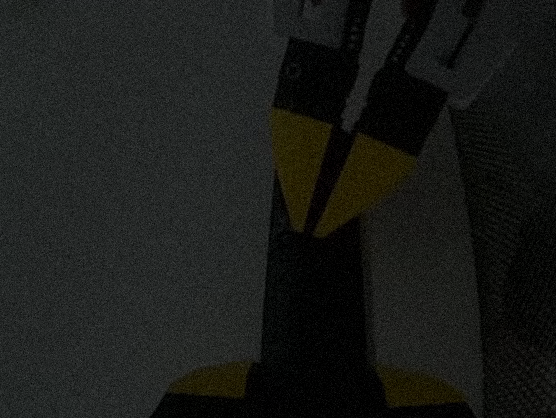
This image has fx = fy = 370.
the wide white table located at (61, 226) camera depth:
0.17m.
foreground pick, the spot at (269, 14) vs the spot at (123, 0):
The spot at (269, 14).
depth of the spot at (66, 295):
0.15m.
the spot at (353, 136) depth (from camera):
0.11m.
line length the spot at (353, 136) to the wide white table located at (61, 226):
0.16m.
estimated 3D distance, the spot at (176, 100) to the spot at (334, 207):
0.15m.
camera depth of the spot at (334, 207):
0.12m.
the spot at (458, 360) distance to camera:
0.12m.
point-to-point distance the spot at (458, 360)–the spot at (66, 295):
0.18m.
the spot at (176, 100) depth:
0.22m.
